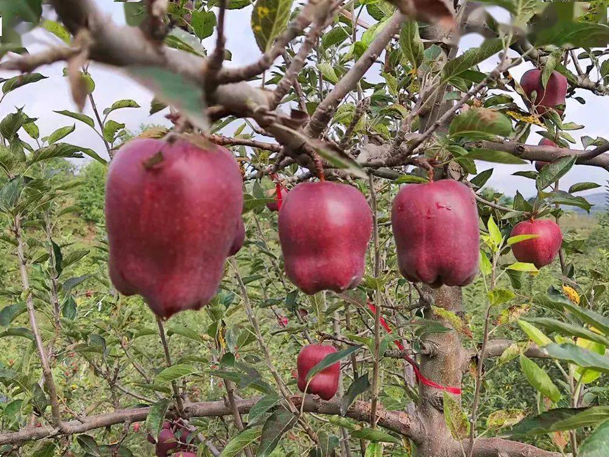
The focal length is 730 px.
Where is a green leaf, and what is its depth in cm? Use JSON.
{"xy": [174, 92], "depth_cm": 33.1}
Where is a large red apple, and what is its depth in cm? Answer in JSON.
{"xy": [172, 222], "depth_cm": 41.9}
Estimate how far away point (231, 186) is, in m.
0.43
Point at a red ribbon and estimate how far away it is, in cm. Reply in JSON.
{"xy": [414, 364], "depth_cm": 82.5}
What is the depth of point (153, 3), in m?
0.35
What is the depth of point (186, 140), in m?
0.42
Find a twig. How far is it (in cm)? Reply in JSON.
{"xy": [35, 326], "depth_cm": 85.2}
